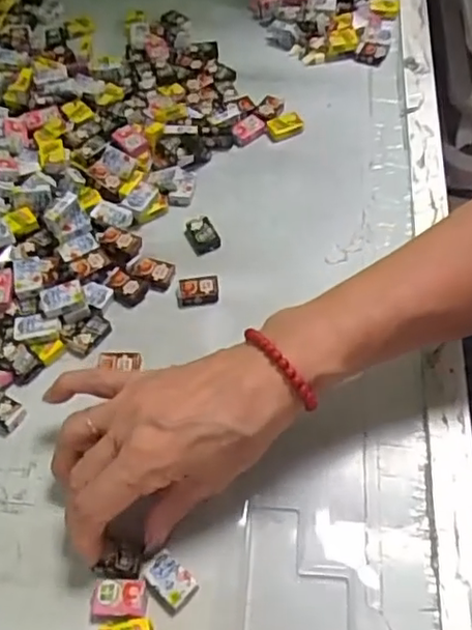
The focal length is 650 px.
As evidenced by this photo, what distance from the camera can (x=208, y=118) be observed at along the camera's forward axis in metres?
0.509

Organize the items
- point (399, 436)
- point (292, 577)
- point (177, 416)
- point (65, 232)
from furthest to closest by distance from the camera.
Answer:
point (65, 232) > point (399, 436) > point (292, 577) > point (177, 416)

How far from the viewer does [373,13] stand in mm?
599

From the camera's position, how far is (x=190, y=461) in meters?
0.296

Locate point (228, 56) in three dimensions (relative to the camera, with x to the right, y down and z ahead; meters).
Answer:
(-0.007, -0.226, 0.567)

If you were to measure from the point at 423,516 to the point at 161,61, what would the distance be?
0.414 m

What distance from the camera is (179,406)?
30.3 cm

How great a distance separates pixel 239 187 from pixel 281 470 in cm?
21.7

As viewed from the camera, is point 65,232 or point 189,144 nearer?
point 65,232

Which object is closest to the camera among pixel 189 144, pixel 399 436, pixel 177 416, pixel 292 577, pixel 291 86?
pixel 177 416

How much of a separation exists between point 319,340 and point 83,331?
0.551 feet

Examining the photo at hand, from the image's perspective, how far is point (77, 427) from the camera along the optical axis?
334 millimetres

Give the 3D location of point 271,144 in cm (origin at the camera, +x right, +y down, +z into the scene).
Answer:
(2.8, -13.3, 50.8)

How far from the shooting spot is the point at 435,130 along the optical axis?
50.9 cm

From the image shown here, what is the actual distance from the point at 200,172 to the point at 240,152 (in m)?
0.042

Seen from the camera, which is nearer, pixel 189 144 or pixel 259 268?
pixel 259 268

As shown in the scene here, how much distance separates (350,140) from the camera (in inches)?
20.01

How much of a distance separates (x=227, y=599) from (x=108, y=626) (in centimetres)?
5.9

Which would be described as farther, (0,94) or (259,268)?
(0,94)

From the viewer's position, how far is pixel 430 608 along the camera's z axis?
1.056ft

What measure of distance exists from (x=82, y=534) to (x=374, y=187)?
0.315 metres

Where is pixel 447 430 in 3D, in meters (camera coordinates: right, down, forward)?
(0.119, 0.065, 0.370)

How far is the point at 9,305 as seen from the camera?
407 mm
